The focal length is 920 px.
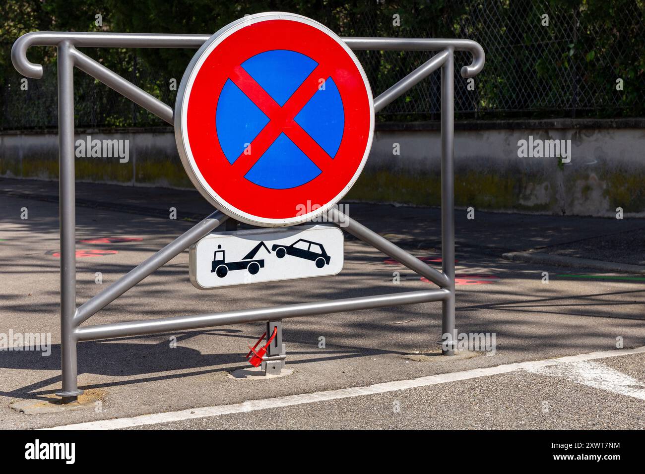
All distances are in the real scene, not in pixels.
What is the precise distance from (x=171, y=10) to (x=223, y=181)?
12.9 metres

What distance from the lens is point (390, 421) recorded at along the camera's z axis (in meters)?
4.18

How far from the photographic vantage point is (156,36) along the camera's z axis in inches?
179

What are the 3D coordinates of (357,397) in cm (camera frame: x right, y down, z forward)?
(18, 80, 457)

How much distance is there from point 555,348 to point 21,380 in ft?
10.2

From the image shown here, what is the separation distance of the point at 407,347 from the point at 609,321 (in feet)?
5.27

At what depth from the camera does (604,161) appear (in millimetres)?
11555

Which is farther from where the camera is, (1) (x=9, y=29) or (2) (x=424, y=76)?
(1) (x=9, y=29)

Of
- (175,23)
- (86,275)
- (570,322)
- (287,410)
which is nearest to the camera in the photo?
(287,410)

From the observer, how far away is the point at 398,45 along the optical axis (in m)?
5.18

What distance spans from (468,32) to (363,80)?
8.99 metres

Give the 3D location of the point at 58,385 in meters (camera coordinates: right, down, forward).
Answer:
(-1.40, 0.79, 4.88)

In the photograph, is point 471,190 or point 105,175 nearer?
point 471,190

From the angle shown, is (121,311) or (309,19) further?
(121,311)

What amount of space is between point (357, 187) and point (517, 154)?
3.23m

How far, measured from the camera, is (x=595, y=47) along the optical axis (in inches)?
471

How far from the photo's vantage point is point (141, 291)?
25.5 feet

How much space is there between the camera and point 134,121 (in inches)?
809

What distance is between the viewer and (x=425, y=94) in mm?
14211

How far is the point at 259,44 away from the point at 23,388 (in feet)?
7.10

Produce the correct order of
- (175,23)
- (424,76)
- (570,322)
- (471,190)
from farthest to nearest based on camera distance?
1. (175,23)
2. (471,190)
3. (570,322)
4. (424,76)

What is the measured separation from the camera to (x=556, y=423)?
410 centimetres

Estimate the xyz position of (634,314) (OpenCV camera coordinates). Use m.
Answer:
(2.23, 0.55, 6.55)
